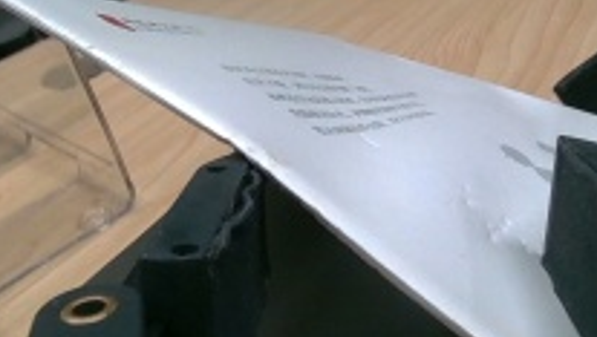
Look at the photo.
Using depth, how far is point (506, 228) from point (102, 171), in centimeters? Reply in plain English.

Between point (506, 228) and point (102, 171), the distance is 22.7 centimeters.

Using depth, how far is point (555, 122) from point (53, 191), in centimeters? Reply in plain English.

Between point (555, 122) and point (53, 191), the distance is 23.4 centimeters.

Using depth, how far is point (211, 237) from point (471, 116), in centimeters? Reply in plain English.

Between point (211, 237) and point (471, 116), the distance is 12.1 centimeters.

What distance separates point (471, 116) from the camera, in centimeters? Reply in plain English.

Point (471, 116) is at a depth of 17.7 centimeters.

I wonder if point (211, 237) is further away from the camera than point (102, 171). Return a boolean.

False

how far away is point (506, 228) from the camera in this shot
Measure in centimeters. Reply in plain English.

In camera coordinates, point (506, 228) has a depth of 10.8 centimeters.

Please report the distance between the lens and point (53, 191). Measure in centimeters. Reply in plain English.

From the viewpoint of this photo, point (53, 191) is 31.4 centimeters away.

